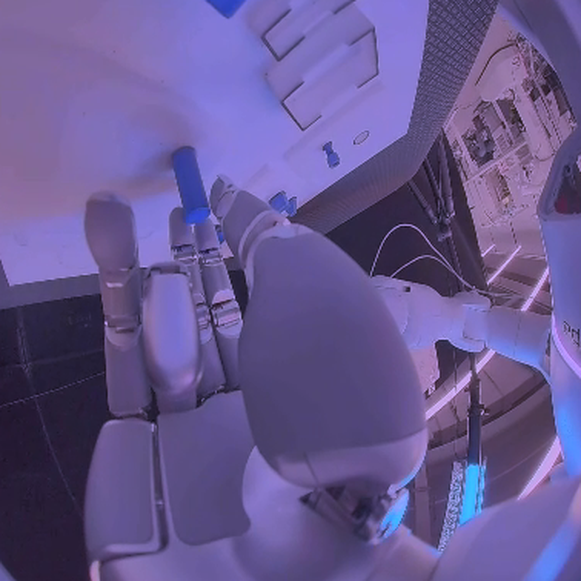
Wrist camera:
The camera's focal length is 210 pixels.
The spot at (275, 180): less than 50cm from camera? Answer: yes
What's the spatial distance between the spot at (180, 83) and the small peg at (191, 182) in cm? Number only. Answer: 4.7
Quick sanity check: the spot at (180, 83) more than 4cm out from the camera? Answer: yes
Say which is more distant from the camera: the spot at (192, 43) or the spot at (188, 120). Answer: spot at (188, 120)
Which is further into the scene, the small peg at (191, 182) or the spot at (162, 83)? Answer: small peg at (191, 182)
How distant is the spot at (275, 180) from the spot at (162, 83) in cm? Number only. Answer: 16.2
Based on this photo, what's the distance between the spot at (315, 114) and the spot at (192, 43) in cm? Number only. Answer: 9.1
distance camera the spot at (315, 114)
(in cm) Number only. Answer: 12.6
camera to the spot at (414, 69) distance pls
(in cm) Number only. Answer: 13.7
